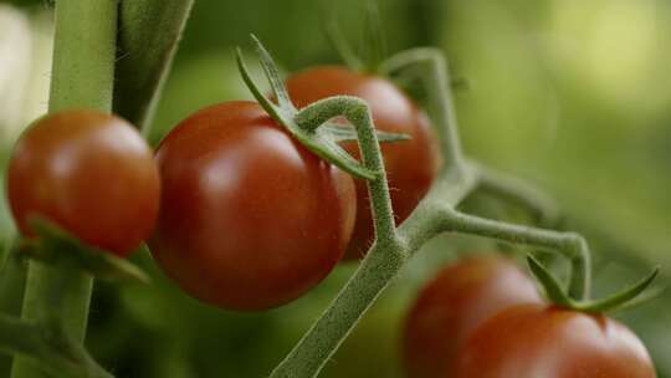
1. Which is the closer of the two, point (405, 173) or point (144, 3)?
A) point (144, 3) B) point (405, 173)
A) point (144, 3)
2. depth of the dark red tomato located at (247, 209)
A) 22 centimetres B) 36 centimetres C) 60 centimetres
A) 22 centimetres
3. I need to know: is point (404, 157) nearer the camera than the tomato calyx located at (306, 128) is?
A) No B) Yes
A) No
4. How far does point (382, 212) lie from the point of view of this shot?
A) 8 centimetres B) 23 centimetres C) 13 centimetres
B) 23 centimetres
